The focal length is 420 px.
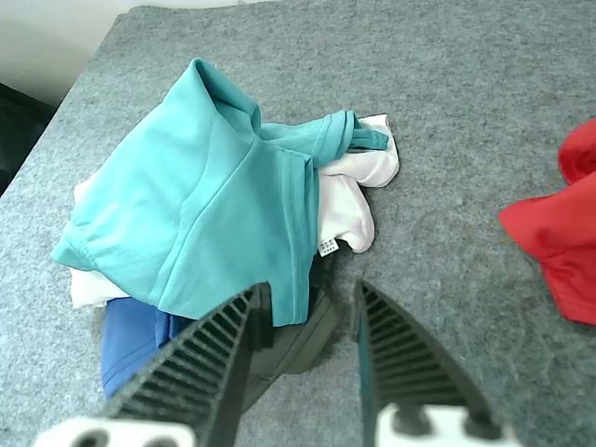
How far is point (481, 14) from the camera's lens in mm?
358

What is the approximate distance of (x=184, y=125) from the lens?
9.12 inches

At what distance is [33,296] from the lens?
34.0cm

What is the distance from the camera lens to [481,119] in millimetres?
317

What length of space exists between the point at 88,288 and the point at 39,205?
0.154 metres

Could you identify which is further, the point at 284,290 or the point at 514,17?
the point at 514,17

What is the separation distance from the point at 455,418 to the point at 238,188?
17.2 centimetres

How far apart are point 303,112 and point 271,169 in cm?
12.0

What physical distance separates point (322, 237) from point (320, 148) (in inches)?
2.22

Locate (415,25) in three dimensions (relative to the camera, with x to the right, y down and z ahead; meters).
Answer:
(0.107, -0.166, 0.364)

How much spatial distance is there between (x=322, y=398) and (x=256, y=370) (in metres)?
0.044

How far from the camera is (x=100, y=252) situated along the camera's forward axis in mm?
240

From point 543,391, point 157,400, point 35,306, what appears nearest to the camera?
point 157,400

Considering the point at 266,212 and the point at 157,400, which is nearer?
the point at 157,400

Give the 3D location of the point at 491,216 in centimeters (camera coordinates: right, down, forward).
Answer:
(13.4, -0.2, 28.5)

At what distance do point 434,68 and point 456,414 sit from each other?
319 millimetres

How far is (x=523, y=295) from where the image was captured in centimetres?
25.9

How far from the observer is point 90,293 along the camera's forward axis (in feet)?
0.937

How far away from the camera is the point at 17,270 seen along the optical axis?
0.358m

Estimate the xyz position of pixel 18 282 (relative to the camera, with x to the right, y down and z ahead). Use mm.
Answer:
(-225, 52, 352)

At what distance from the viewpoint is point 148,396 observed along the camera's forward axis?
0.086 m

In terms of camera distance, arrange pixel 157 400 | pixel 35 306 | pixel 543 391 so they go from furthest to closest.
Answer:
pixel 35 306, pixel 543 391, pixel 157 400
